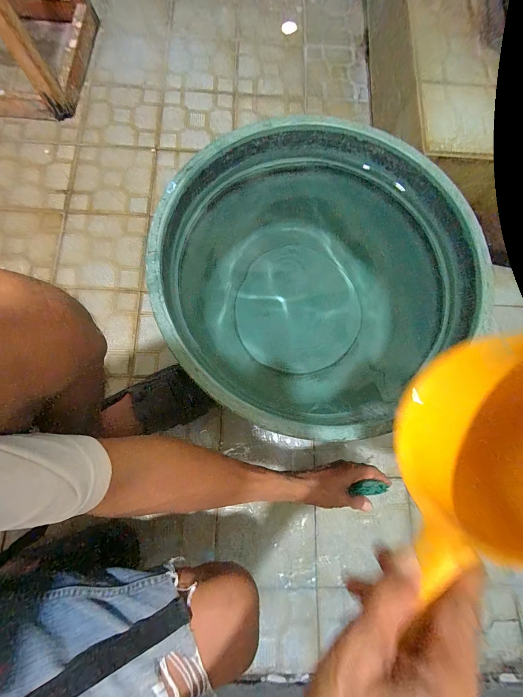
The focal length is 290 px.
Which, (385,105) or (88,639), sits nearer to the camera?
(88,639)

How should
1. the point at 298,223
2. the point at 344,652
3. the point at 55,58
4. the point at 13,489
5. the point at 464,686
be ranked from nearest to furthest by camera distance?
the point at 464,686, the point at 344,652, the point at 13,489, the point at 298,223, the point at 55,58

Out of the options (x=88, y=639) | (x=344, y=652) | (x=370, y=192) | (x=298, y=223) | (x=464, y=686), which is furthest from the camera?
(x=298, y=223)

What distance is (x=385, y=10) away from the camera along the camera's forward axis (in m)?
0.814

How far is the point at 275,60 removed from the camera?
0.791 meters

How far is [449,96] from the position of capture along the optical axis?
0.574 metres

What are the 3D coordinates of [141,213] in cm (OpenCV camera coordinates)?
(-30.1, -33.8, 72.3)

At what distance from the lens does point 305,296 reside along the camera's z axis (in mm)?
594

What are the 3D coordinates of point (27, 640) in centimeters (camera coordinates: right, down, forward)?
(-24.4, 30.4, 29.9)

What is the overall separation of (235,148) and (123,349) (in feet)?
1.508

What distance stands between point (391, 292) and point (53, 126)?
3.245 feet

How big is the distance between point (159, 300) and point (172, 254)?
0.319 feet

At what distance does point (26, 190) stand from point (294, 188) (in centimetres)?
68.7

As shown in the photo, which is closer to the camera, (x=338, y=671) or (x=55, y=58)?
(x=338, y=671)

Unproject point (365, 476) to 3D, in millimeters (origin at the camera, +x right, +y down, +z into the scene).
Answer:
(158, 194, 437)

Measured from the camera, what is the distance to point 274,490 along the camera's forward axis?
36.2 centimetres

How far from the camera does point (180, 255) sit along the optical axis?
1.498ft

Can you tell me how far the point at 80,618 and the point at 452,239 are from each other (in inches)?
28.48

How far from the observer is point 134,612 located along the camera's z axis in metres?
0.324

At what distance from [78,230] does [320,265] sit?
1.982 feet

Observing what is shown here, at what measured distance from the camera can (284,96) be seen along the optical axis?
0.810m

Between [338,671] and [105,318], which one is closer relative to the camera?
[338,671]

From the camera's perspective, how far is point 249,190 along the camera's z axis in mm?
505
